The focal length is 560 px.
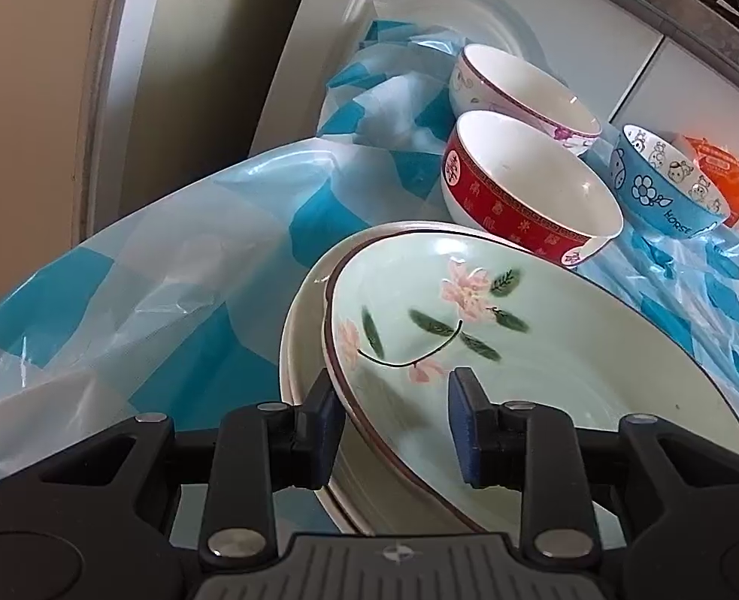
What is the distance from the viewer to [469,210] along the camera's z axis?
0.280m

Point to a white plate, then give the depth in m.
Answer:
[302,357], 0.156 m

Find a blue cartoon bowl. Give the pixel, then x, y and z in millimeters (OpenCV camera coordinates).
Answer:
[667, 182], at (226, -85, 374)

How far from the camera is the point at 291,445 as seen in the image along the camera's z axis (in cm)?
10.1

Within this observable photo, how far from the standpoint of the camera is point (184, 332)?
18.5 cm

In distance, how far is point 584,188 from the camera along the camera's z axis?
32.8cm

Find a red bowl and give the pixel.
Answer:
[528,188]

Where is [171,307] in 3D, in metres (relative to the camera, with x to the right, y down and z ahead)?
(-0.071, 0.004, 0.192)

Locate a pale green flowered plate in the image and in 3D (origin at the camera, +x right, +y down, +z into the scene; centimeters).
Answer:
(510, 349), at (5.5, 2.0, 21.5)

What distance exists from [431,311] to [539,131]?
0.194 metres

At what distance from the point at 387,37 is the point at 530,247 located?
40.1 cm

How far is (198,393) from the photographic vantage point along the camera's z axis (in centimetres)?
17.5

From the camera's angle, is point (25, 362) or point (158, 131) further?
point (158, 131)

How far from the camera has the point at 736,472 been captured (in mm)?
70

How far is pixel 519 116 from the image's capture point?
1.158ft

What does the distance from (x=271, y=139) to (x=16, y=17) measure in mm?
382

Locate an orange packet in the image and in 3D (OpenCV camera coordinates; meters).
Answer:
(729, 175), at (0.379, -0.124, 0.490)

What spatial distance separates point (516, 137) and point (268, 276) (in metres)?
0.201

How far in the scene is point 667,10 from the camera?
45.9 centimetres

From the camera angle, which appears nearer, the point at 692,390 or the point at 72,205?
the point at 692,390

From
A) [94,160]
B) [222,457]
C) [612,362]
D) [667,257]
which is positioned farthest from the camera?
[94,160]

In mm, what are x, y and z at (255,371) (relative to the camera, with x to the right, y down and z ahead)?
(-40, 26, 195)
